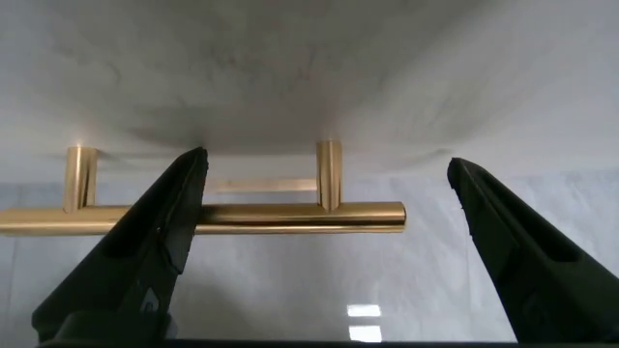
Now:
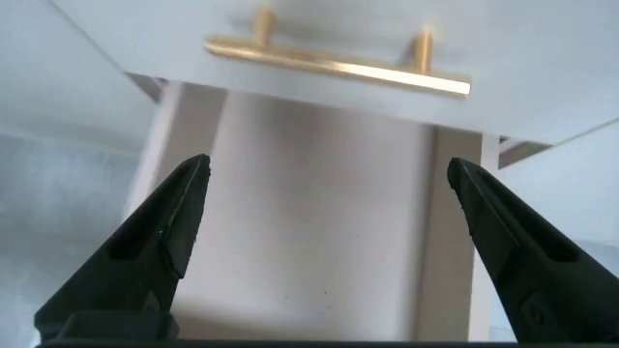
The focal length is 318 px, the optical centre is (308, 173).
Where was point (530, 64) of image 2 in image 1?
out of view
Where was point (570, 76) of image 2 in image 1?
out of view
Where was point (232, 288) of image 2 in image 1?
out of view
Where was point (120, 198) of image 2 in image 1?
out of view
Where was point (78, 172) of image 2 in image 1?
out of view
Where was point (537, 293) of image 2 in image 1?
on the gripper
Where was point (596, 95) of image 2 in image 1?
out of view
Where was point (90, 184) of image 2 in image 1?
out of view
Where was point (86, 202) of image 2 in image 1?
out of view
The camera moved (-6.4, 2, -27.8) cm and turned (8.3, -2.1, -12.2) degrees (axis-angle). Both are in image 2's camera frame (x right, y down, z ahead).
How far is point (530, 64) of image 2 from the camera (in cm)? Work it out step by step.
Same point in image 1: out of view, so can't triangulate
Depth by eye ≈ 17.7 cm
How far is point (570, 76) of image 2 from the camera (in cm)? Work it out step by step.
Same point in image 1: out of view, so can't triangulate
Depth by eye ≈ 18.3 cm
